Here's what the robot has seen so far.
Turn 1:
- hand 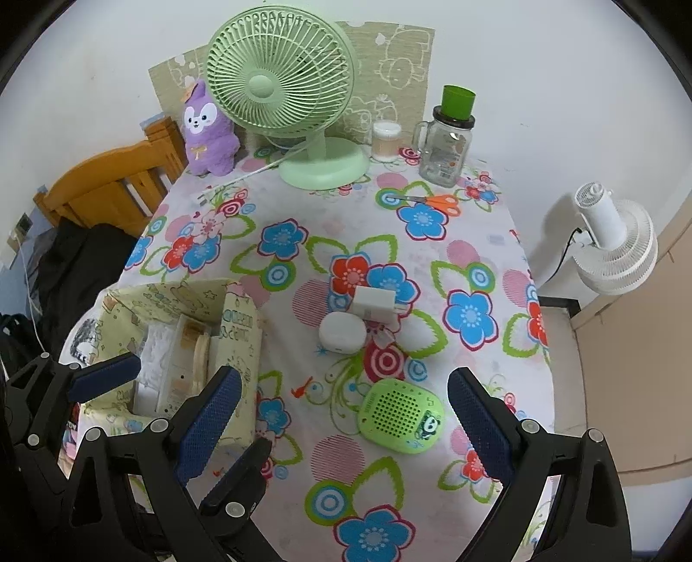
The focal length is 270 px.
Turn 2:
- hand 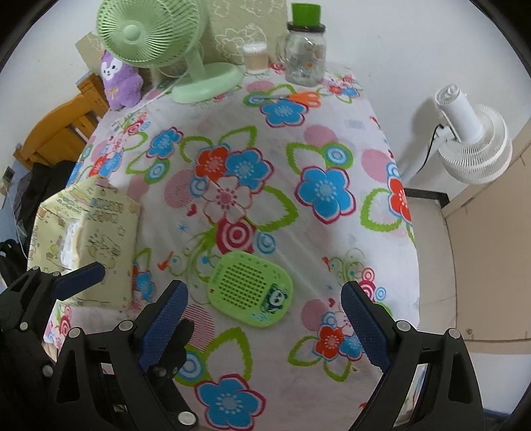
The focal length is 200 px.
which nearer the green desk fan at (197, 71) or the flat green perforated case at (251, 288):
The flat green perforated case.
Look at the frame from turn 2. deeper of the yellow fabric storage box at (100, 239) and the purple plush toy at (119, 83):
The purple plush toy.
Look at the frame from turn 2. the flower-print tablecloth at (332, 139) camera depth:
28.5 centimetres.
